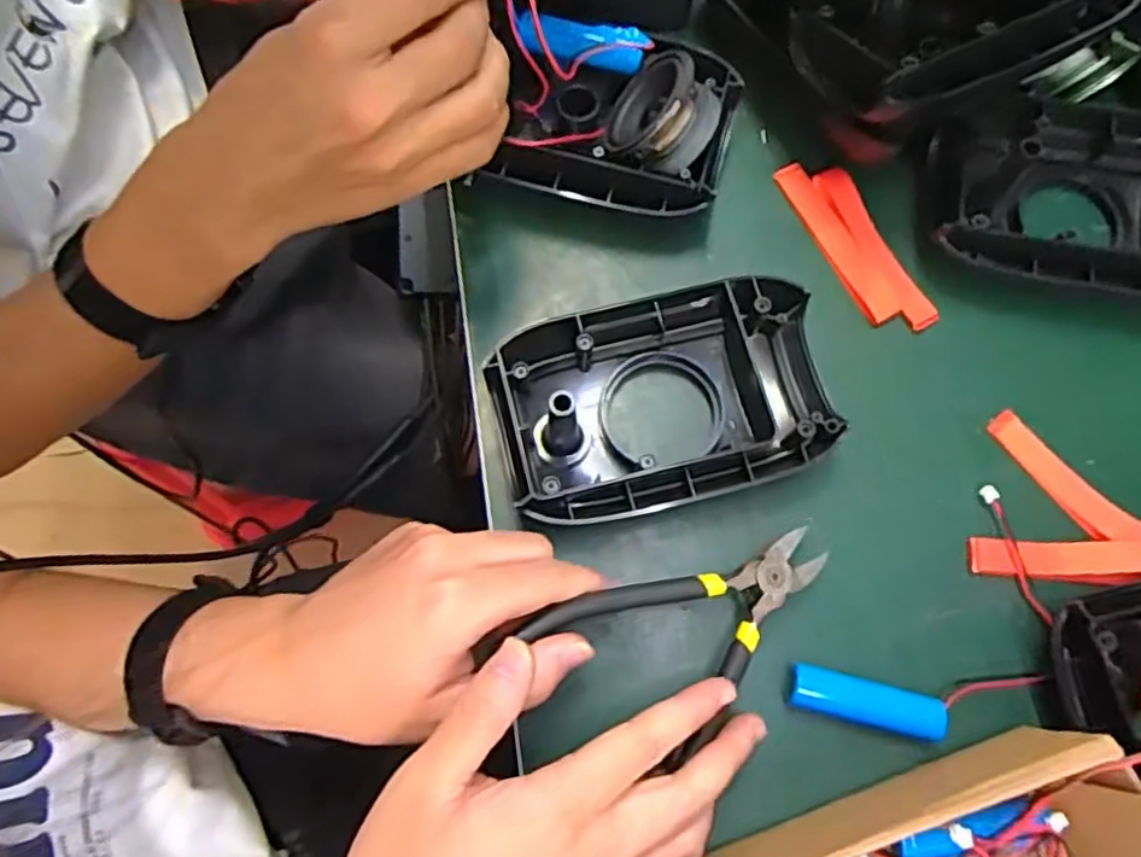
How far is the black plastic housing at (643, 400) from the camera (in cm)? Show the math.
Opposite edges: (503, 443), (815, 367)
Real span ≈ 15.3 cm
Span in pixels = √((815 - 503)² + (443 - 367)²) = 321 px
Focal length ≈ 770 px
Distance from the camera = focal length × real span / span in pixels = 770 × 15.3 / 321 = 36.7 cm
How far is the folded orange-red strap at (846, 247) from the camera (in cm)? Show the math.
Opposite edges: (812, 175), (916, 332)
Real span ≈ 10.0 cm
Span in pixels = √((916 - 812)² + (332 - 175)²) = 188 px
Distance from the camera = focal length × real span / span in pixels = 770 × 10.0 / 188 = 41.0 cm
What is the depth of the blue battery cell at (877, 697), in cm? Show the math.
Opposite edges: (790, 683), (948, 724)
Real span ≈ 7.2 cm
Span in pixels = √((948 - 790)² + (724 - 683)²) = 163 px
Distance from the camera = focal length × real span / span in pixels = 770 × 7.2 / 163 = 34.0 cm
